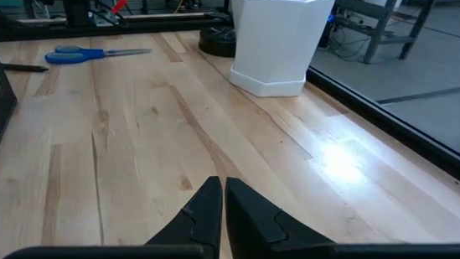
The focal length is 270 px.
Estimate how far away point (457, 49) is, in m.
3.023
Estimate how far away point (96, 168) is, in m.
0.277
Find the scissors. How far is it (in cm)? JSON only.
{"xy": [68, 54], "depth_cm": 49.5}
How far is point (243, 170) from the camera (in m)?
0.281
